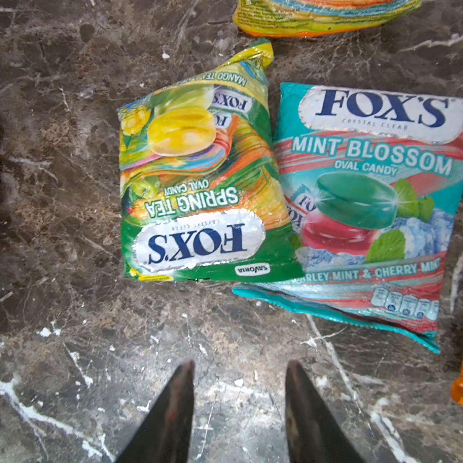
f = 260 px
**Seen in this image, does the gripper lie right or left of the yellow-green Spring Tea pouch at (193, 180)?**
Right

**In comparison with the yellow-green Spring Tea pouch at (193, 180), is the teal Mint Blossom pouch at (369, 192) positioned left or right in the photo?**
Right

